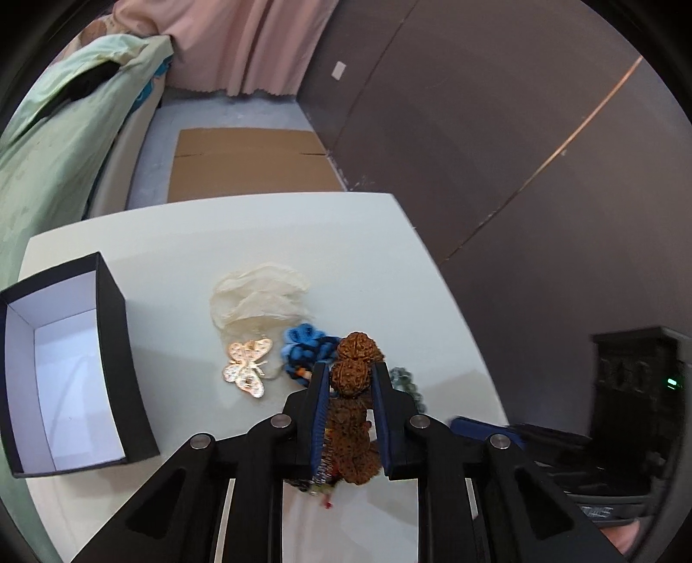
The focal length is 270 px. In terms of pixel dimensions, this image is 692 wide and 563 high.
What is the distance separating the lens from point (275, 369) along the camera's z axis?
0.172m

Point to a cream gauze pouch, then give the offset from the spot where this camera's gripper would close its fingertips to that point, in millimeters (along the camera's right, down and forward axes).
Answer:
(259, 298), offset (-56, -36, 33)

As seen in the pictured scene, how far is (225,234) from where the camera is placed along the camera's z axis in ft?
0.667

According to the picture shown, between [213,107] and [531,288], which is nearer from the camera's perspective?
[531,288]

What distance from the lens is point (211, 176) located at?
784 millimetres

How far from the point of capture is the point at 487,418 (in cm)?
21.4

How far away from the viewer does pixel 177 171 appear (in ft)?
2.420

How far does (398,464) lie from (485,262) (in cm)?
60.9

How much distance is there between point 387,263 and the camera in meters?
0.256

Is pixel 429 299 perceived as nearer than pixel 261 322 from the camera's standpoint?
No

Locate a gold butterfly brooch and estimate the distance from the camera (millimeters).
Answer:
[247, 366], 163 millimeters

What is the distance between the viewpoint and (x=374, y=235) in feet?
0.877

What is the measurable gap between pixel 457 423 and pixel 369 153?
928mm

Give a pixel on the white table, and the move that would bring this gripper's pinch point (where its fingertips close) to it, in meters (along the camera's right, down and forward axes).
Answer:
[259, 234], offset (-0.077, -0.093, 0.086)

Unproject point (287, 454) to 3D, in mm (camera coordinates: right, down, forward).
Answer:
(-17, 44, 66)

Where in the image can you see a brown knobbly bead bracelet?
[359, 347]

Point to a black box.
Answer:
(107,347)

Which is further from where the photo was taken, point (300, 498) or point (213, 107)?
point (213, 107)

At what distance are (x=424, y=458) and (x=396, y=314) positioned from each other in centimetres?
17.2

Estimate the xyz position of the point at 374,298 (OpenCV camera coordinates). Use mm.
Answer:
(23, -2, 231)

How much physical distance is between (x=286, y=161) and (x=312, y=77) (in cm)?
66.8

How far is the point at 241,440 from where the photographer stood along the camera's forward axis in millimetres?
71
